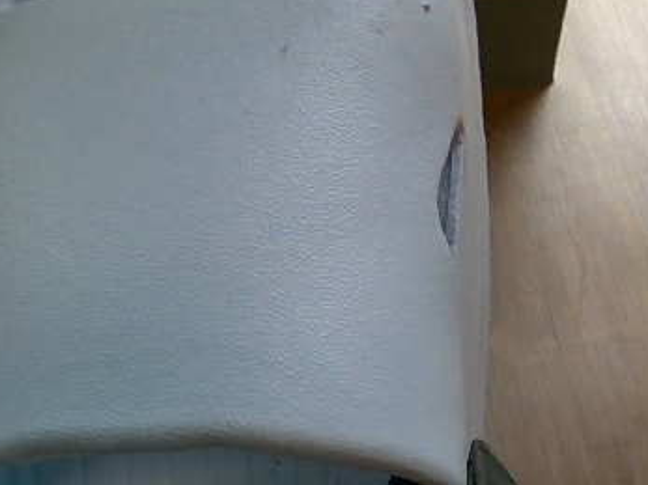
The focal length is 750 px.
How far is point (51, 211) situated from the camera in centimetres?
9.4

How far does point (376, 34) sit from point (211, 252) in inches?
1.50

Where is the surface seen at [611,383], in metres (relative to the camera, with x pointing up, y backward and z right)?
(-0.107, -0.546, 0.220)

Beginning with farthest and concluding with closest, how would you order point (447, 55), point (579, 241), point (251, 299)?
point (579, 241) → point (447, 55) → point (251, 299)

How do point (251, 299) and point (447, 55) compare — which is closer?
point (251, 299)

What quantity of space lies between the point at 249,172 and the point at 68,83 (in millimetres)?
34

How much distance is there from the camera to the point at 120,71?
10.5cm

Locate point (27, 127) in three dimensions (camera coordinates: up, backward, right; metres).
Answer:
(0.015, -0.105, -0.040)

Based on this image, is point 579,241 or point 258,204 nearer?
point 258,204

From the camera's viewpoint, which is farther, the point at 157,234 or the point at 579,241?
the point at 579,241

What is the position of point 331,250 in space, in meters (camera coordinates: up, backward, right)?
(-0.001, -0.085, 0.001)

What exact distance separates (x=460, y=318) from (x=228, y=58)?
45 mm

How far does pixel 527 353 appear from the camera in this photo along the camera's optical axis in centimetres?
56.6

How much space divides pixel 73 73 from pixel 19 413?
0.162ft

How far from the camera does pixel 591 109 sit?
0.724 meters

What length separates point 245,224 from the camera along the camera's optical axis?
87mm

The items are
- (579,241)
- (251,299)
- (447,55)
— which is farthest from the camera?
(579,241)

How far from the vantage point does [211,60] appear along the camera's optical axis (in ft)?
0.333

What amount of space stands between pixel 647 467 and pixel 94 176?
510mm

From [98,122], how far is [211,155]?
0.061 ft

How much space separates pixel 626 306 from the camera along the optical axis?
1.919ft

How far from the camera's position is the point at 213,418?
75mm

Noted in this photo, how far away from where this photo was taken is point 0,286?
9.0 cm
